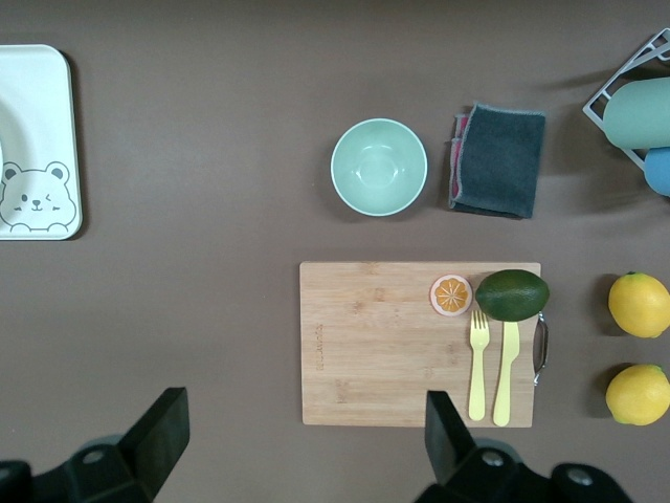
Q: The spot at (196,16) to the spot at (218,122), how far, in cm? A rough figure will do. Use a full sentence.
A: From the spot at (196,16) to the spot at (218,122) it is 14 cm.
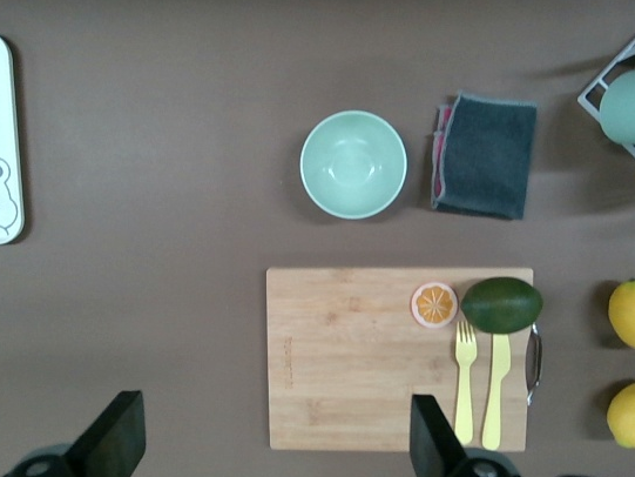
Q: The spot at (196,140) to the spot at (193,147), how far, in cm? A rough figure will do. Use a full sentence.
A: From the spot at (196,140) to the spot at (193,147) it is 1 cm.
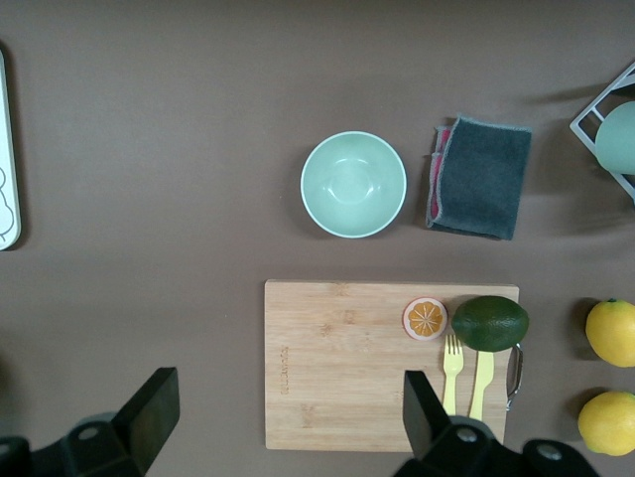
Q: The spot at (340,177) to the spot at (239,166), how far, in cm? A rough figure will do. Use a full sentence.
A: From the spot at (340,177) to the spot at (239,166) it is 13 cm.
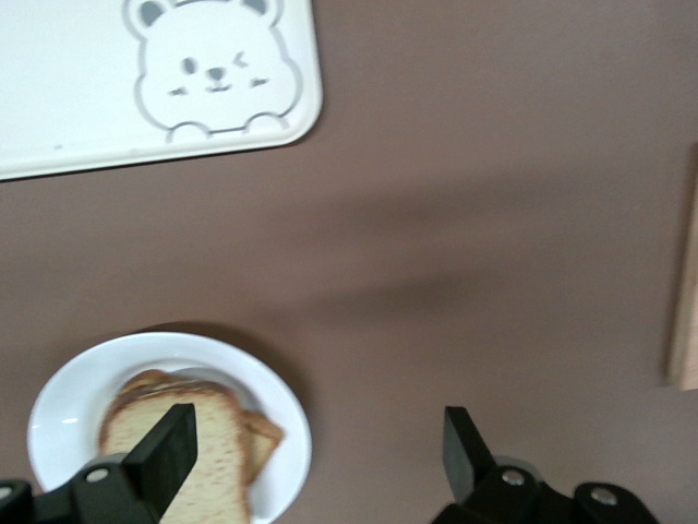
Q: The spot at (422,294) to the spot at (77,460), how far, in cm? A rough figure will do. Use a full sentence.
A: From the spot at (422,294) to the spot at (77,460) it is 32 cm.
